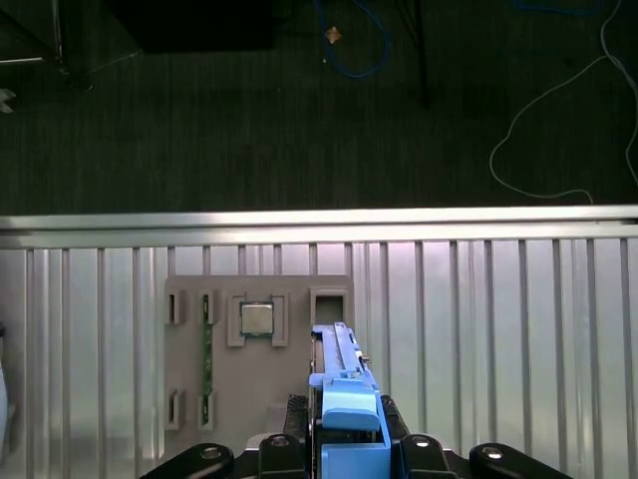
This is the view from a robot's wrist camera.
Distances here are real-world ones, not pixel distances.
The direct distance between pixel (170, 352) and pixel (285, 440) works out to 0.36 metres.
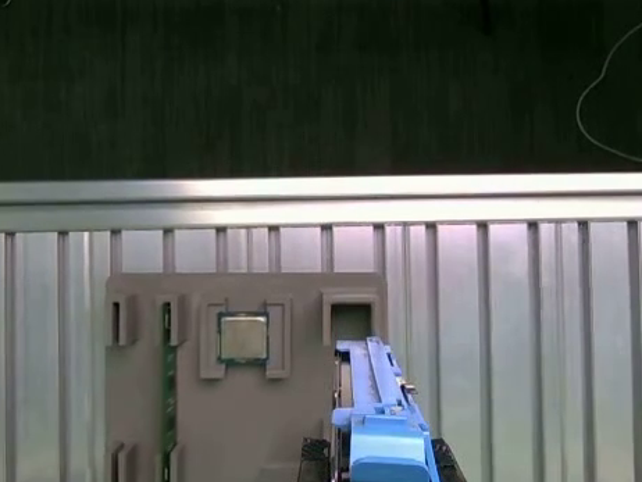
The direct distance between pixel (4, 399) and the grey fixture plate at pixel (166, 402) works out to 0.13 metres.
